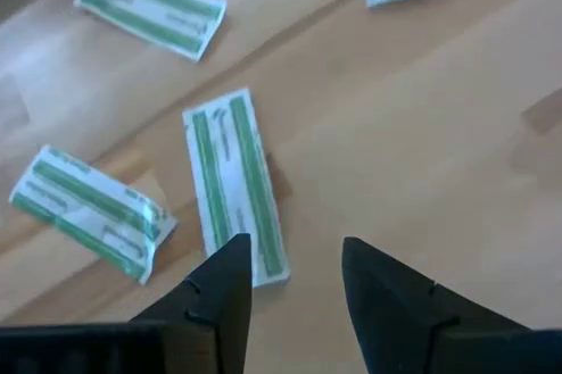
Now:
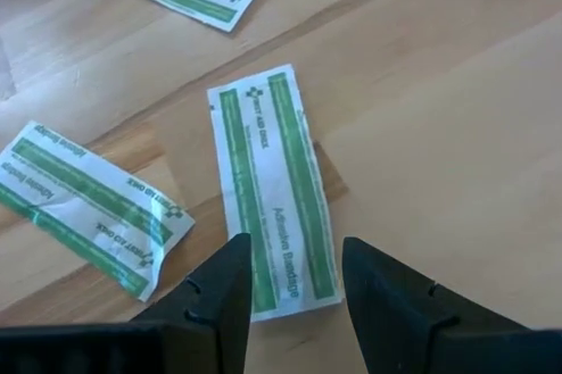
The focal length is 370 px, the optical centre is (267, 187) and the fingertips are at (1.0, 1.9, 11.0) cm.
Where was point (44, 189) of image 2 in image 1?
[62, 201]
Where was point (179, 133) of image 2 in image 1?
[162, 149]
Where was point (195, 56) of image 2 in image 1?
[170, 82]
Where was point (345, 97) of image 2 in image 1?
[291, 114]
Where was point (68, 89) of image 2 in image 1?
[72, 116]
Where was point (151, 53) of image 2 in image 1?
[136, 82]
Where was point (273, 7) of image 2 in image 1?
[234, 36]
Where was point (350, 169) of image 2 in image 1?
[297, 174]
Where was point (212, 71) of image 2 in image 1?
[185, 95]
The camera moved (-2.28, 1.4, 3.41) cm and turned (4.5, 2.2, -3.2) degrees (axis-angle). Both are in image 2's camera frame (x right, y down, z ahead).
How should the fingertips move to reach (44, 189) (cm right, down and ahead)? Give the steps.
Same point in image 1: (62, 201)
Lens distortion: small
Without the rotation = (62, 201) rotated by (-4.5, -2.2, 3.2) degrees = (41, 219)
Disparity in y = 219 - 189 = 30 px
Pixels from centre = 219 - 187 = 32 px
Depth = (focal length * move down - pixels from centre * move ahead) / disparity = (370 * 1.4 - 32 * 3.41) / 30 = (518 - 109.12) / 30 = 408.88 / 30 = 13.6 cm
Right of the camera = (x - centre x) * depth / focal length = (44 - 267) * 13.6 / 370 = -8.2 cm
Down from the camera = (y - centre y) * depth / focal length = (189 - 187) * 13.6 / 370 = 0.1 cm
Offset = (right, down, depth) - fingertips = (-8.2, 0.1, 13.6) - (1.0, 1.9, 11.0) = (-9.2, -1.8, 2.6) cm
Would the fingertips close on that exact spot? no
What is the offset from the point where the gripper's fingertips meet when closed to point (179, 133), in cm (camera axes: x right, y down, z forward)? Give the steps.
Same point in image 1: (162, 149)
Lens distortion: small
Without the rotation = (162, 149) rotated by (-4.5, -2.2, 3.2) degrees = (149, 172)
Disparity in y = 172 - 133 = 39 px
Pixels from centre = 172 - 187 = -15 px
Depth = (focal length * move down - pixels from centre * move ahead) / disparity = (370 * 1.4 - (-15) * 3.41) / 39 = (518 - (-51.15)) / 39 = 569.15 / 39 = 14.6 cm
Right of the camera = (x - centre x) * depth / focal length = (179 - 267) * 14.6 / 370 = -3.5 cm
Down from the camera = (y - centre y) * depth / focal length = (133 - 187) * 14.6 / 370 = -2.1 cm
Offset = (right, down, depth) - fingertips = (-3.5, -2.1, 14.6) - (1.0, 1.9, 11.0) = (-4.5, -4.0, 3.6) cm
Would the fingertips close on that exact spot? no
